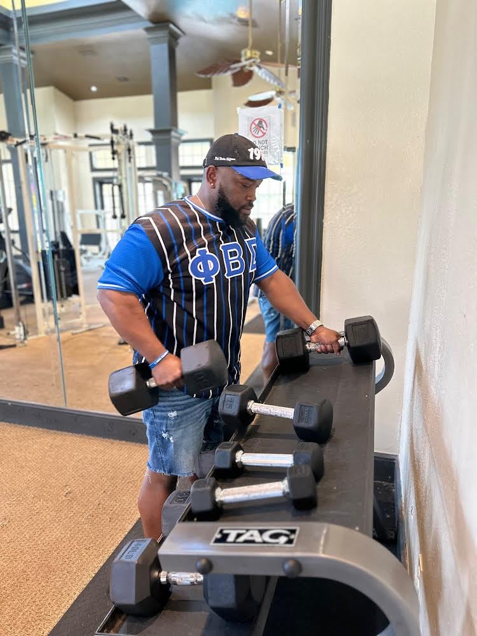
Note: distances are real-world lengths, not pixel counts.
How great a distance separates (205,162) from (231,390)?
735mm

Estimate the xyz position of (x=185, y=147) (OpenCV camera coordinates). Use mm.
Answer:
(-1177, -3772, 10203)

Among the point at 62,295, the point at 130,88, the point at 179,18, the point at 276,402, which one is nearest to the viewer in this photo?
the point at 276,402

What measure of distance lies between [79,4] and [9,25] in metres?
4.01

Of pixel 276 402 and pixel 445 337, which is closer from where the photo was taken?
pixel 445 337

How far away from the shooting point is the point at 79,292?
519 centimetres

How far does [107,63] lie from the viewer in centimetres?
859

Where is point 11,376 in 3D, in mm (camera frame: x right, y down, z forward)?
(-1859, 476, 3762)

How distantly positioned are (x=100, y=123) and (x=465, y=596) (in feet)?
39.5

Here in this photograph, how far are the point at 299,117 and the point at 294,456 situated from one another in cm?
161

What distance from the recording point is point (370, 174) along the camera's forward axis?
6.23 feet

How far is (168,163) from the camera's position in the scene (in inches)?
307

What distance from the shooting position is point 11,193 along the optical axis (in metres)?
4.64

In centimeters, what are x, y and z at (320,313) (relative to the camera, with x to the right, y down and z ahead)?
(37, -2, 209)

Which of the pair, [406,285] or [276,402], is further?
[406,285]

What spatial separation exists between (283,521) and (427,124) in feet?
5.32

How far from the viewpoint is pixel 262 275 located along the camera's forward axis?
169 cm

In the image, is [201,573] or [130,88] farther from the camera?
[130,88]

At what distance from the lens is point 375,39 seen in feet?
5.89

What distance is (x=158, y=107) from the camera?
752cm

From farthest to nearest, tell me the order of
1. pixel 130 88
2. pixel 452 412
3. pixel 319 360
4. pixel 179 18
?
pixel 130 88 → pixel 179 18 → pixel 319 360 → pixel 452 412

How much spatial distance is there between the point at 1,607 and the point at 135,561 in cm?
106

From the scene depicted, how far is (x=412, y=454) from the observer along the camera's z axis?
1582 millimetres
